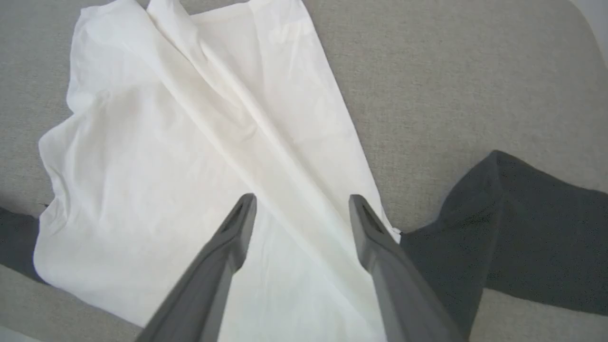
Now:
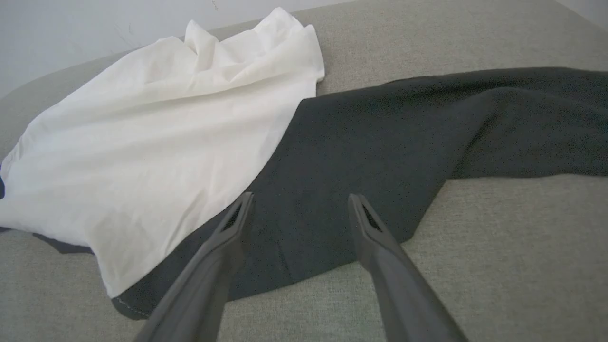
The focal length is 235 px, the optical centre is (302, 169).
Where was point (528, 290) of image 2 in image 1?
out of view
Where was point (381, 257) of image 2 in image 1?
on the gripper
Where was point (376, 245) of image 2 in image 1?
on the gripper
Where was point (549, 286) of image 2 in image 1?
out of view
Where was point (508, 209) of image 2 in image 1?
hidden
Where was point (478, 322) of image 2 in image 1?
out of view
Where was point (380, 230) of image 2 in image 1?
on the gripper
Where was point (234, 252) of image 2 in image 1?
on the gripper
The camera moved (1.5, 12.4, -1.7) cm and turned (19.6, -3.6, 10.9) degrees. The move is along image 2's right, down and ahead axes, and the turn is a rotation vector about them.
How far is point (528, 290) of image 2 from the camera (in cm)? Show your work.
In image 1: out of view, so can't triangulate
Depth ≈ 12.5 cm
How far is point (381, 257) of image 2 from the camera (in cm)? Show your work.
In image 1: it moves with the camera, so can't triangulate
Depth ≈ 7.7 cm
